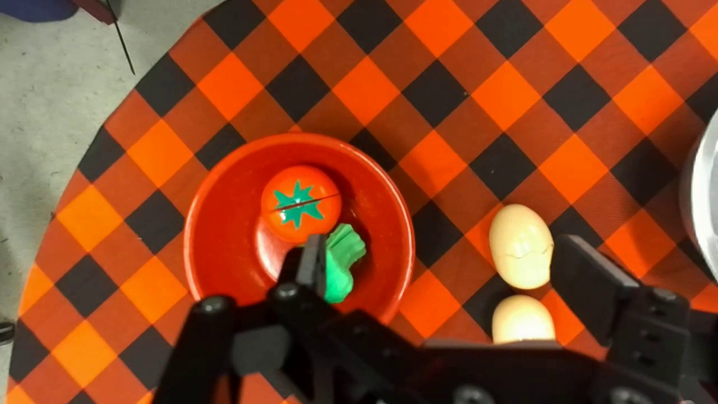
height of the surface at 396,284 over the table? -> Approximately 1.9 inches
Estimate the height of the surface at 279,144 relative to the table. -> Approximately 2.0 inches
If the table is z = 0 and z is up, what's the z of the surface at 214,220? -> Approximately 1.4 inches
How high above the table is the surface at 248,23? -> Approximately 0.0 inches
